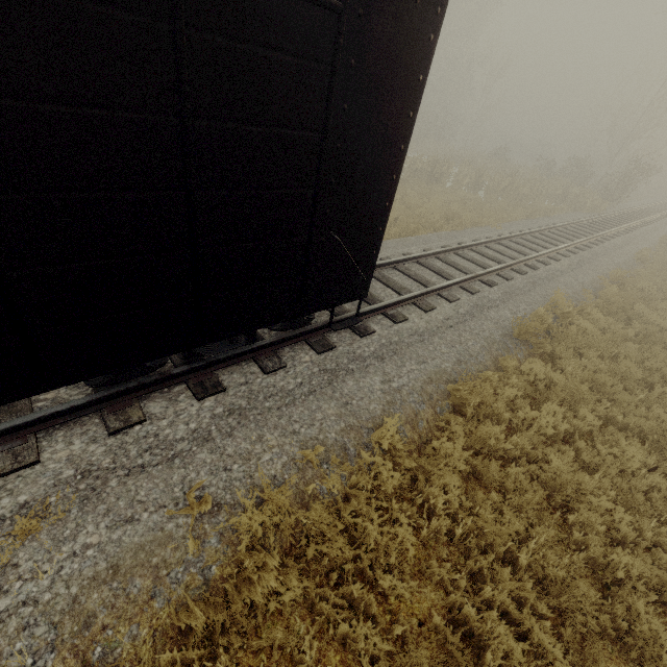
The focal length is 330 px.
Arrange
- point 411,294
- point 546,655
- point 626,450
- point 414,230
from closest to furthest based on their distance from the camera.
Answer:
point 546,655
point 626,450
point 411,294
point 414,230

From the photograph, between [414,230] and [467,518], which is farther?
[414,230]

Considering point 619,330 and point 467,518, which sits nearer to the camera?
point 467,518

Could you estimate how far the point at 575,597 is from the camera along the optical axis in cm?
372

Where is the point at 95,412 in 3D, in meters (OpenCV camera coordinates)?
(-2.94, 0.97, 4.12)

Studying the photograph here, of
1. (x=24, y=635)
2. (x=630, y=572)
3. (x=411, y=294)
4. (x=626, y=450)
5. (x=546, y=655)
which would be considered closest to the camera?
(x=24, y=635)

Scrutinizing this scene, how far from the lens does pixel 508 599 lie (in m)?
3.53

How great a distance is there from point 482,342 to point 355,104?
5624mm

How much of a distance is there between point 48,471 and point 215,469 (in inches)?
64.9

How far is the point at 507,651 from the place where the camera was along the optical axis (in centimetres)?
330

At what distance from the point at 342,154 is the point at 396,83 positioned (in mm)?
897

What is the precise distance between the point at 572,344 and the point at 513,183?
58.4ft

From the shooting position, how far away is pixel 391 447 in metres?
4.74

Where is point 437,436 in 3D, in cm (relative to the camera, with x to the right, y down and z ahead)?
(174, 172, 559)

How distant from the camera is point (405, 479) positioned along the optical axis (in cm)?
450

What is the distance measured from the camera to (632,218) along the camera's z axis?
933 inches

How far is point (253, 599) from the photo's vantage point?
3.40 metres

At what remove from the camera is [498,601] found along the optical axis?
362cm

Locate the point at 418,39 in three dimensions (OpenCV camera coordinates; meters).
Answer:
(0.84, -2.93, 3.32)

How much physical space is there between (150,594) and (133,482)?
1110mm

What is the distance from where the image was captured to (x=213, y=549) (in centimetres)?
345

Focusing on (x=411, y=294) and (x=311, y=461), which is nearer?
(x=311, y=461)

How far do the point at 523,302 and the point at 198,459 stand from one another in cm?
910
